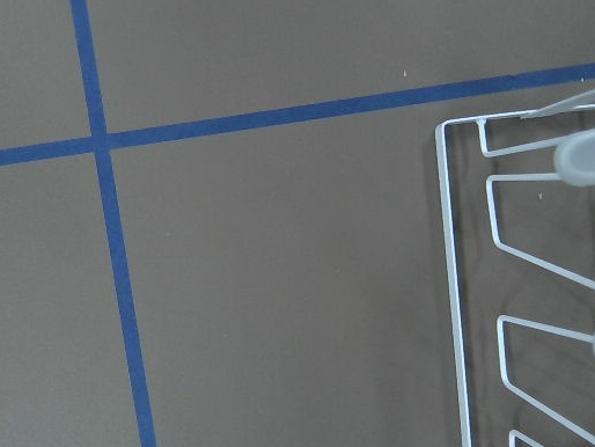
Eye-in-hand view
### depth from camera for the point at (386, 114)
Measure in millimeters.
It's roughly 349 millimetres from the lens.

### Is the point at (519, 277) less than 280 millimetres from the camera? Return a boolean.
false

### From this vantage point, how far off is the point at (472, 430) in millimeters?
The camera is 359 millimetres from the point at (472, 430).

